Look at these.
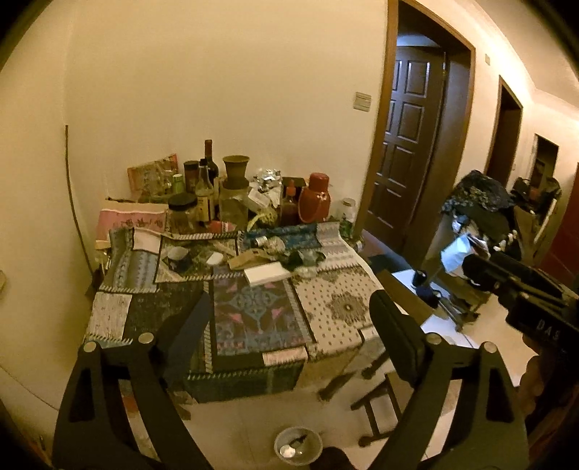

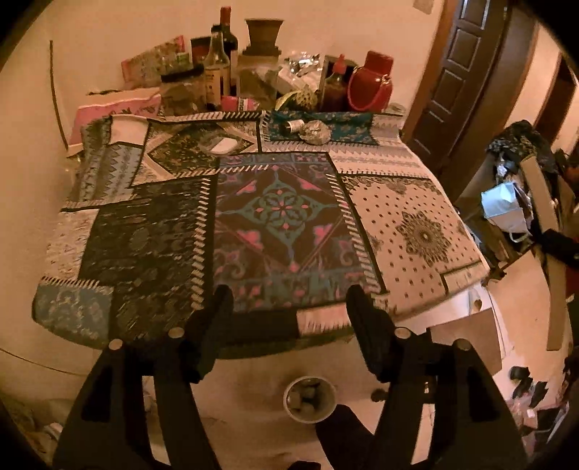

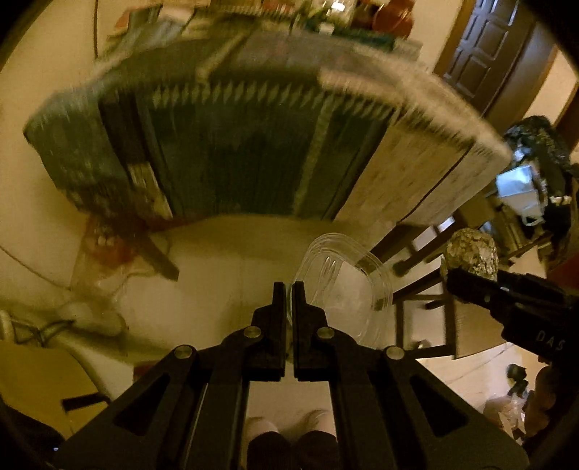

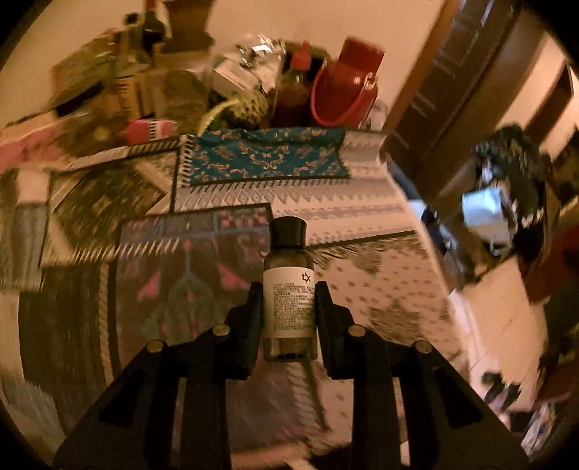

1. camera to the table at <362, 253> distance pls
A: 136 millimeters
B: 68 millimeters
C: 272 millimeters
C
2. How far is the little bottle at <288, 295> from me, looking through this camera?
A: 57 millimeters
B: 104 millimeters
B
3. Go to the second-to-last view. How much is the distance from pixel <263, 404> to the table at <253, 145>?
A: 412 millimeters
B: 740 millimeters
B
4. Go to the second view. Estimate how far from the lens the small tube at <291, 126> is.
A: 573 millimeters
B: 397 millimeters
B
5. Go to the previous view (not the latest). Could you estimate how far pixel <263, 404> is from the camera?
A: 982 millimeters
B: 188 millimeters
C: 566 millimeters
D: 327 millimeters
C
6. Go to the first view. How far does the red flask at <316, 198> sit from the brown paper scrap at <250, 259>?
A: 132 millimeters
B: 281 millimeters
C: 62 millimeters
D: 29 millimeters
B
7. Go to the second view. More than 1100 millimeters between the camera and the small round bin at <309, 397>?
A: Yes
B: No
B
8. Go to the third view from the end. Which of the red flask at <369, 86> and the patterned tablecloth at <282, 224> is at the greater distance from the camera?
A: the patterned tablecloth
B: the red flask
B
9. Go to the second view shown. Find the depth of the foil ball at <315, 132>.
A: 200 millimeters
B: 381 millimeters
B
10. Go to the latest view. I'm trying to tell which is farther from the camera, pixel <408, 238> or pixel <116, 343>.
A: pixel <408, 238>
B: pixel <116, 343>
A
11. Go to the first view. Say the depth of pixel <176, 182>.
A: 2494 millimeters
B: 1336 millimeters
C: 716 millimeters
C
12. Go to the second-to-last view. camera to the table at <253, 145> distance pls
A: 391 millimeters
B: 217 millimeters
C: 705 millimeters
B
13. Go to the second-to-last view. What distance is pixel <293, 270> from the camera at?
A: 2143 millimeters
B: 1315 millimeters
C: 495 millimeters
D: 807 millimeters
D
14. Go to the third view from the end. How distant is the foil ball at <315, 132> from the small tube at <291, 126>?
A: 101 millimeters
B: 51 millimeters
B
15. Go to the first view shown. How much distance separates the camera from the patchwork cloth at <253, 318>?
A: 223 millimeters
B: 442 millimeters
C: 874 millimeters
B
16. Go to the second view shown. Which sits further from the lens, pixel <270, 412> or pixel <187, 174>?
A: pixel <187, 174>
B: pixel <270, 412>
B
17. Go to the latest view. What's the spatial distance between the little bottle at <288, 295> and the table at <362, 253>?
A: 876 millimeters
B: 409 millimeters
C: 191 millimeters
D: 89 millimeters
C
